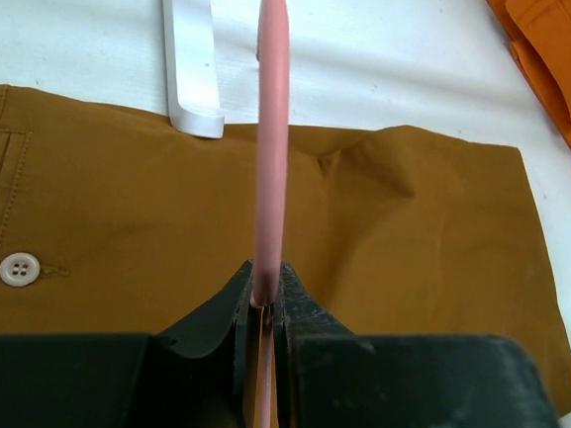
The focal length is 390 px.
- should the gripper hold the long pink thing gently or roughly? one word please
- gently
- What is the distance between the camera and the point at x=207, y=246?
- About 231mm from the camera.
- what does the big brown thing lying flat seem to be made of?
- it seems to be made of woven fabric.
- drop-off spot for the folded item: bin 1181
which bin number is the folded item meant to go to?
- bin 1181
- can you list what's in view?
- brown cloth with a button, pink strip, white bar, orange item, white surface, black gripper
